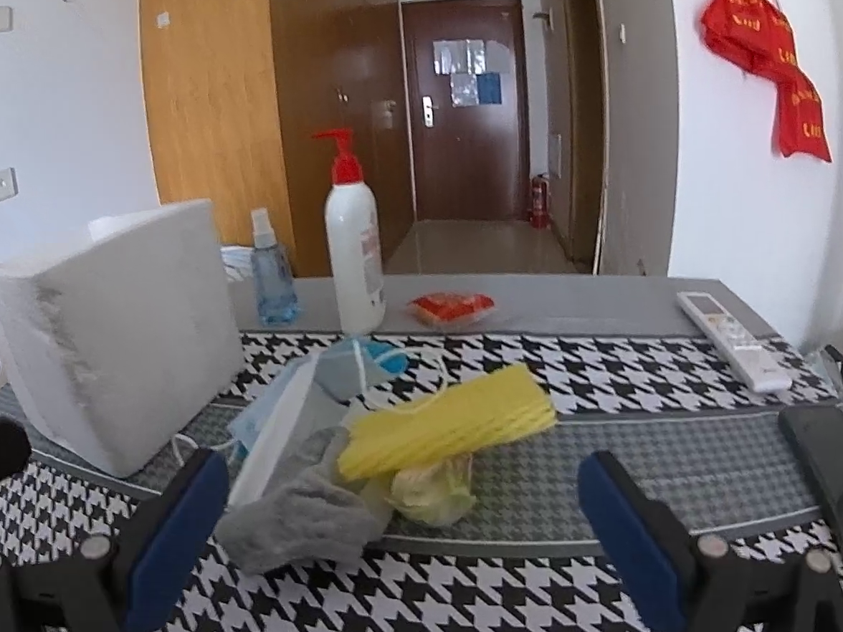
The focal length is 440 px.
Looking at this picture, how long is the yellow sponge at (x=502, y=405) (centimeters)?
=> 11.4 centimeters
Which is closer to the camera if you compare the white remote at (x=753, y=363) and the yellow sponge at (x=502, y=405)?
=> The yellow sponge
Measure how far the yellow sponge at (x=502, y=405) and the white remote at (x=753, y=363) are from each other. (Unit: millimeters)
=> 266 millimeters
